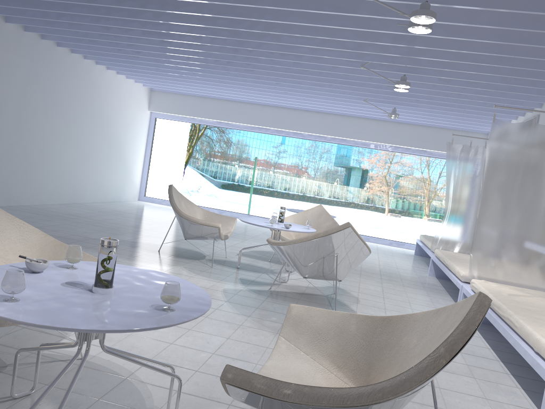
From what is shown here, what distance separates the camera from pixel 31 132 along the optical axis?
701 cm

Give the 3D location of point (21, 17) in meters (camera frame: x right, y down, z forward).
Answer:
(-3.28, -2.44, 6.15)

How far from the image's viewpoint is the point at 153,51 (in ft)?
21.4

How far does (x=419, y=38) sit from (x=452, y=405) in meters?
3.35

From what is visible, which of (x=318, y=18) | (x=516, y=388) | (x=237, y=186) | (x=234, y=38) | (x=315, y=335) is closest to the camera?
(x=315, y=335)

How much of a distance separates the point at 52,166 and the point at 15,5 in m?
2.85

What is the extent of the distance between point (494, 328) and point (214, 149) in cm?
883

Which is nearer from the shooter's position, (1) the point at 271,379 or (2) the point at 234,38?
(1) the point at 271,379

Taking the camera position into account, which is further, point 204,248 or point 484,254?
point 204,248

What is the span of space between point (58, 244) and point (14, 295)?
107cm

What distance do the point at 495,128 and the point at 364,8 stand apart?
1.61m

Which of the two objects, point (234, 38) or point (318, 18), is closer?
point (318, 18)

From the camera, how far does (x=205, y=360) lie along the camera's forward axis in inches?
98.8

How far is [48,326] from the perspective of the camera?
4.16 ft

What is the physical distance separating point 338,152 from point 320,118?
187 cm

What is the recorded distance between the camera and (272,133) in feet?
32.7

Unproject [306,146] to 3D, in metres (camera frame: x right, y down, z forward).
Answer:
(0.83, -1.42, 11.46)

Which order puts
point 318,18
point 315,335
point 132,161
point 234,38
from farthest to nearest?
point 132,161
point 234,38
point 318,18
point 315,335

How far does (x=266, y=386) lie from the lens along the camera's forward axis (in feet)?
4.22

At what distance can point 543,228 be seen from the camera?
4248mm

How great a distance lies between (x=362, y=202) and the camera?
11234 mm

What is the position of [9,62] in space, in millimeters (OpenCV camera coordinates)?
(-3557, -1917, 6379)

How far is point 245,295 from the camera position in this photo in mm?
3968
